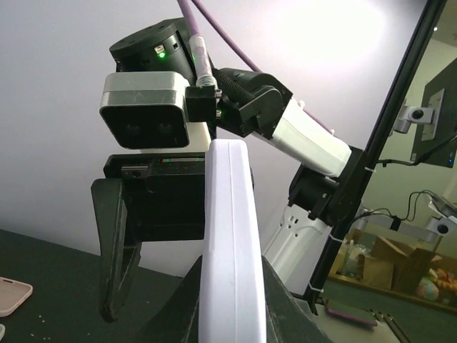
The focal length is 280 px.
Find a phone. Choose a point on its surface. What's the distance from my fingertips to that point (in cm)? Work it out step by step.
Where the fingertips would meet: pixel (231, 270), depth ≈ 9.6 cm
Phone: pixel (335, 309), depth ≈ 79.3 cm
Forward = object depth - fingertip depth = 79.3 - 9.6 = 69.7 cm
Right of the fingertips ≈ 30.3 cm
Down from the fingertips ≈ 35.3 cm
Distance = √(forward² + right² + down²) = √(69.7² + 30.3² + 35.3²) = 83.8 cm
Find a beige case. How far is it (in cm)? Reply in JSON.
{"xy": [15, 292], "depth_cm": 52.4}
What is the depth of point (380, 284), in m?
2.818
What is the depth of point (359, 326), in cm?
75.8
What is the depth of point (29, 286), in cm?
54.2
